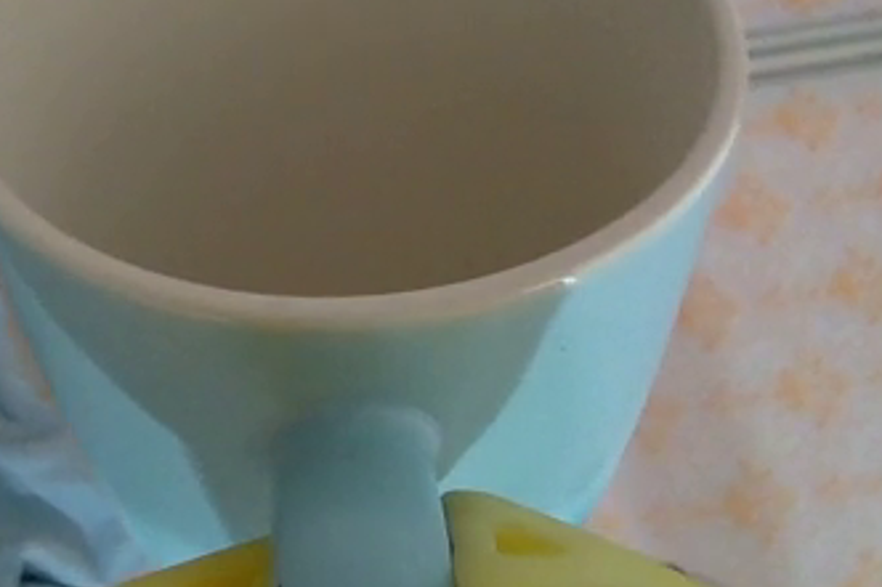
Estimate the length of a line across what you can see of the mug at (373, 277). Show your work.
True size ≈ 7.8 cm
Opposite edges: (85, 443), (744, 64)
Apparent size = √((744 - 85)² + (443 - 64)²) = 760 px
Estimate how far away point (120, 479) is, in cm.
11.0
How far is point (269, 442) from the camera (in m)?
0.090
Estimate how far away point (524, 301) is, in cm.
8.2
